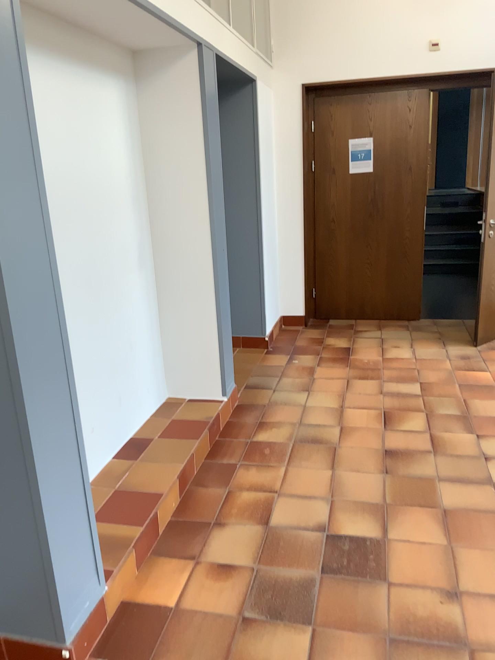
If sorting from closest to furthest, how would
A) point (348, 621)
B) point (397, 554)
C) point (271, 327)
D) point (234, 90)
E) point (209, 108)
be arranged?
point (348, 621), point (397, 554), point (209, 108), point (234, 90), point (271, 327)

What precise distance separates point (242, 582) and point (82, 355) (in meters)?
1.17

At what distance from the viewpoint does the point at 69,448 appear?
5.57 ft

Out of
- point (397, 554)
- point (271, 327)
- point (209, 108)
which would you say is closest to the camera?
point (397, 554)

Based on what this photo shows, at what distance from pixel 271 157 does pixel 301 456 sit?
2.65 m

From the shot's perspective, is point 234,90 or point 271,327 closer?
point 234,90

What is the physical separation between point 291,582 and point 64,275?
1.54m

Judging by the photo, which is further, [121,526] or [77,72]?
[77,72]

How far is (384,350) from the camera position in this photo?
4.60 m

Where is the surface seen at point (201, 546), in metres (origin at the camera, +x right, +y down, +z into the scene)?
(-0.19, 0.93, 2.28)

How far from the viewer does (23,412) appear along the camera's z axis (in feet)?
5.00

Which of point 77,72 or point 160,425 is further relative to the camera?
point 160,425

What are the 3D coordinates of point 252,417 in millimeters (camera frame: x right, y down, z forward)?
(39, 600, 3467)

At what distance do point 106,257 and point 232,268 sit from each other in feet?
6.44

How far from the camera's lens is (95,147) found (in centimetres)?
263

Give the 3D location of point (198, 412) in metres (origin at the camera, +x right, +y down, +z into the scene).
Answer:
(-0.30, 0.55, 3.39)

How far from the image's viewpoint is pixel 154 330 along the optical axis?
3.38m

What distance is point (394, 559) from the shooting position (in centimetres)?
215

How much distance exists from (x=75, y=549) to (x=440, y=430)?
2.18 meters

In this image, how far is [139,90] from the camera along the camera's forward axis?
10.0 feet

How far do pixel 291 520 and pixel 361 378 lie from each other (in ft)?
5.83

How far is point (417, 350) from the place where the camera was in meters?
4.56

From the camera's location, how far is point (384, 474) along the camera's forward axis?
2744mm
